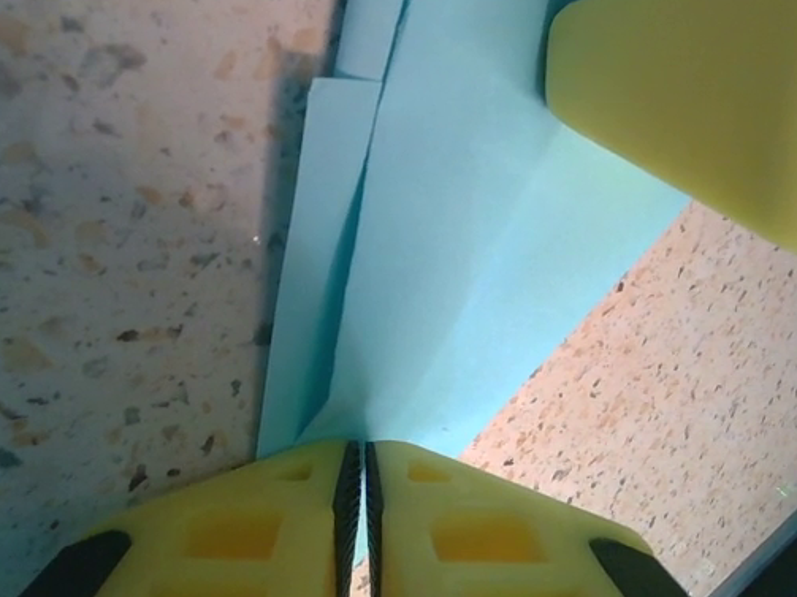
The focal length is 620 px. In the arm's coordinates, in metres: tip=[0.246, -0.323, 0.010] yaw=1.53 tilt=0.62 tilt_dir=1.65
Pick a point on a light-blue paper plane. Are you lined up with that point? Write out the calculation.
Light-blue paper plane: pixel (461, 227)
Spot straight below the gripper: (352, 461)
Offset right in the picture ≈ 0.018 m
Offset up in the picture ≈ 0.036 m
Picture right, in the arm's axes = (cos(yaw), sin(yaw)) = (cos(1.53), sin(1.53)) = (0.041, 0.999)
Picture up, in the arm's axes = (-sin(yaw), cos(yaw)) = (-0.999, 0.041)
Move = offset right × picture right + offset up × picture up = 0.018 × (0.041, 0.999) + 0.036 × (-0.999, 0.041) = (-0.035, 0.019) m
New position = tip + move = (0.246, -0.323) + (-0.035, 0.019) = (0.211, -0.304) m
Length of the move = √((-0.035)² + 0.019²) = 0.040 m
Lined up (within 0.02 m)? 0.040 ≥ 0.02, so no
